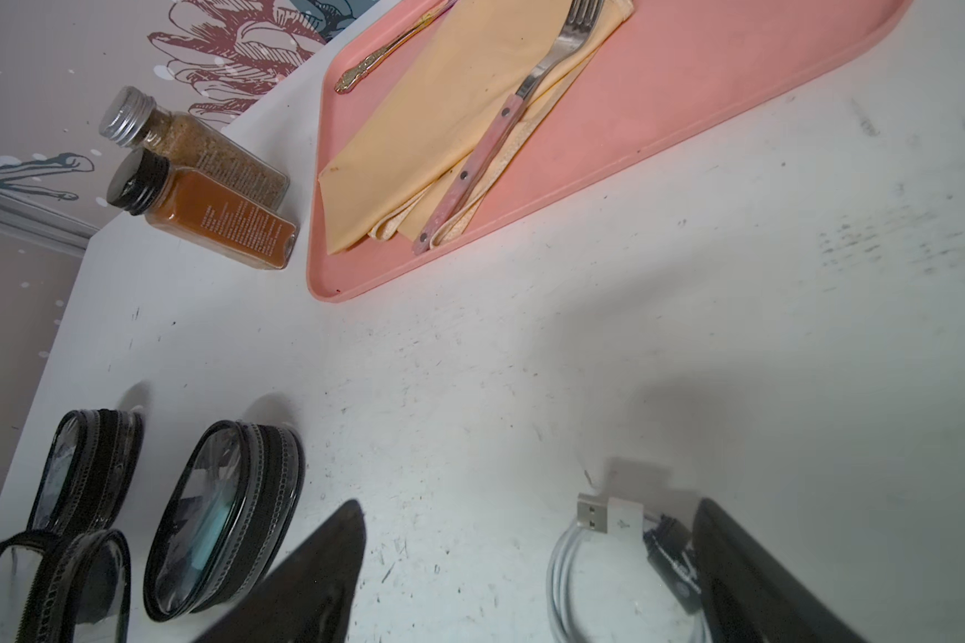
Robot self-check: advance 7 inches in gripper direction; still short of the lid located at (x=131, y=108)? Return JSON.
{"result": true}

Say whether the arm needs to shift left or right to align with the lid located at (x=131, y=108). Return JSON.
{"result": "left"}

